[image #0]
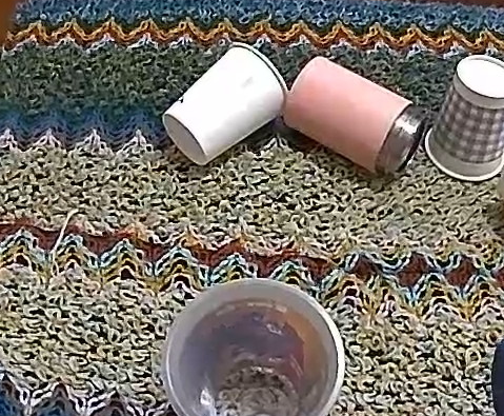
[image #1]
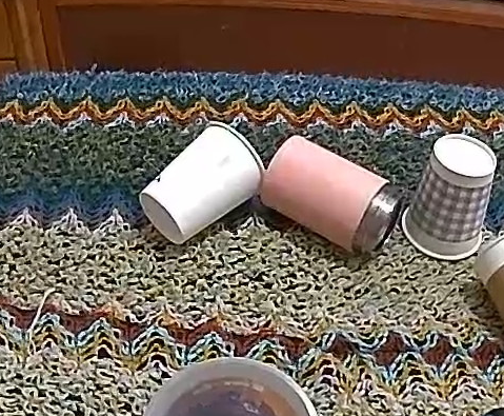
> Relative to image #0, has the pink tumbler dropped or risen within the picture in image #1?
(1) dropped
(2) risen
1
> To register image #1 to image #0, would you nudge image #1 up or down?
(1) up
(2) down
1
